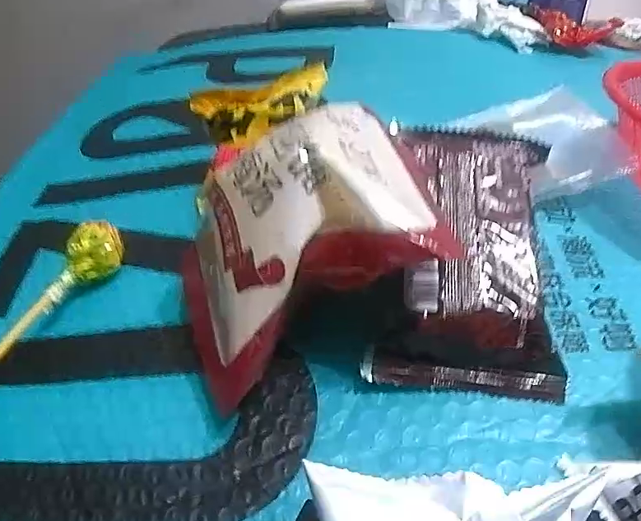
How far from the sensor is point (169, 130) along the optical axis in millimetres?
320

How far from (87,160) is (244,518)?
0.258 m

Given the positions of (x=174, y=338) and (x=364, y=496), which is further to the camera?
(x=174, y=338)

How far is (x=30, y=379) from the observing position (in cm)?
17.6

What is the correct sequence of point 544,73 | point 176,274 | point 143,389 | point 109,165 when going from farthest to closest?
point 544,73 > point 109,165 > point 176,274 > point 143,389

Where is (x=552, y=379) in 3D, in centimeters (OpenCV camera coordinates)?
(7.6, 3.7, 15.0)

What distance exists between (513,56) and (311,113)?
329 millimetres

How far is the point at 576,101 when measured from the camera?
24.0cm

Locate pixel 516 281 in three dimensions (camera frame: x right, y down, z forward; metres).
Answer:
(0.061, 0.005, 0.150)

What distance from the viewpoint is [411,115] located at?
31.1cm

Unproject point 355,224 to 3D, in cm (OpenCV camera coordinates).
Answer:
(0.9, -1.0, 13.5)

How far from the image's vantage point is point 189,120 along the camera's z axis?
0.329 meters

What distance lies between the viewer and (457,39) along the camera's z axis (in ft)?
1.436

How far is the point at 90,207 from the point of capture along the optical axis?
0.261 m

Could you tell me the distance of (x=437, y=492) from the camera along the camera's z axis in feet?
0.295

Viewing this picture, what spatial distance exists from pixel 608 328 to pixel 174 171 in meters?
0.234

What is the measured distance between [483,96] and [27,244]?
0.989ft

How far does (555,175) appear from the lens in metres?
0.224

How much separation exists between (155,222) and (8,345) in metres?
0.093

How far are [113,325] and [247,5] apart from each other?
484mm

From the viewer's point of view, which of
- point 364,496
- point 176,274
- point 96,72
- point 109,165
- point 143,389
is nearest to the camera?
point 364,496

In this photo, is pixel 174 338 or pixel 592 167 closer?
pixel 174 338

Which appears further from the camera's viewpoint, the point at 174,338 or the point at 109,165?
the point at 109,165
